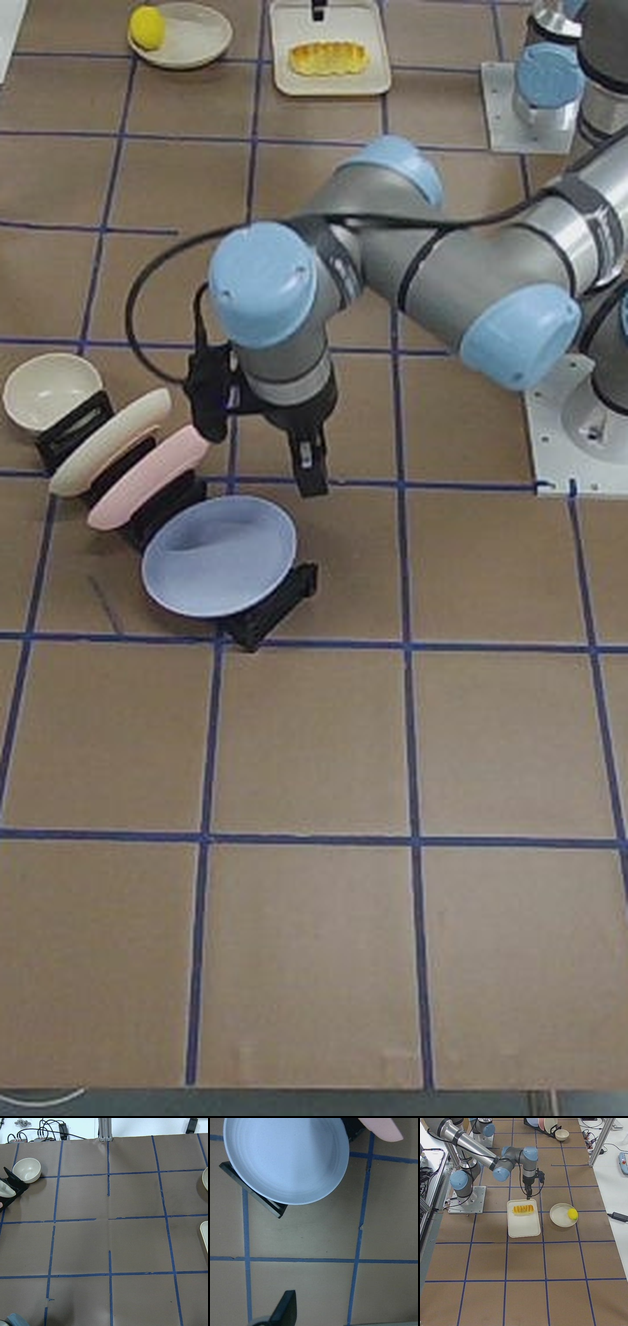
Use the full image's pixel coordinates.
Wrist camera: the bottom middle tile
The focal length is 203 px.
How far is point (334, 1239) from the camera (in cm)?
46.7
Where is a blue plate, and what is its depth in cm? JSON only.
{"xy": [287, 1159], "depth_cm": 36.8}
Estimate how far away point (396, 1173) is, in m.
0.438
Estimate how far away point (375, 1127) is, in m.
0.258
